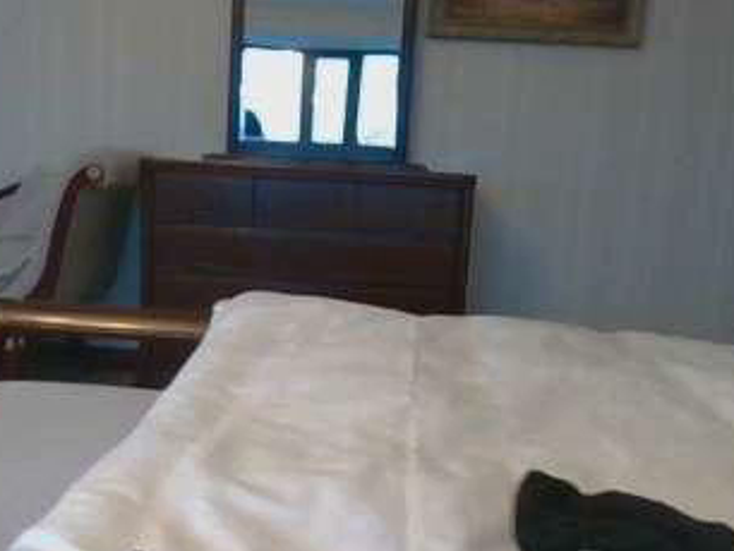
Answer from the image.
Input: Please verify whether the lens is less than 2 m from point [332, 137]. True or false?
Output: false
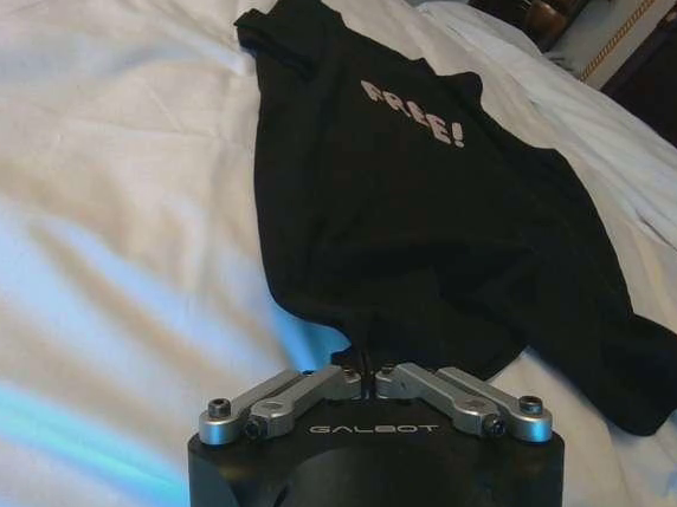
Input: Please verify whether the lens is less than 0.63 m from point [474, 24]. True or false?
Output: false
